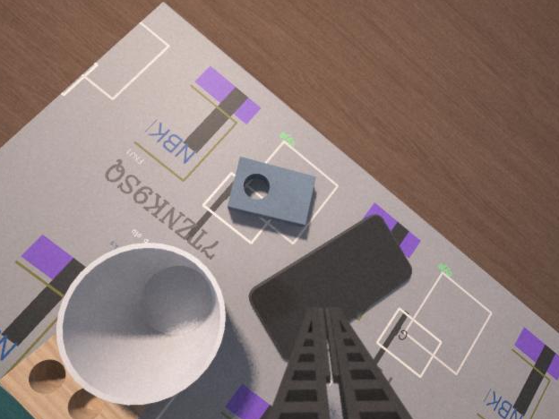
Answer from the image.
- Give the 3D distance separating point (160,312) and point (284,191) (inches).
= 5.9
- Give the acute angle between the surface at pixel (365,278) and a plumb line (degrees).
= 90
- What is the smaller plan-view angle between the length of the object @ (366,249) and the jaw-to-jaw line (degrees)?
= 30
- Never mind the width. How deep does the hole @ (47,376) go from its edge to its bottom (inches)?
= 1.1
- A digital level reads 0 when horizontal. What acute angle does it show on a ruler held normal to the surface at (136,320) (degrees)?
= 9
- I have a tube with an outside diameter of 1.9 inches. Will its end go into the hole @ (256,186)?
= No
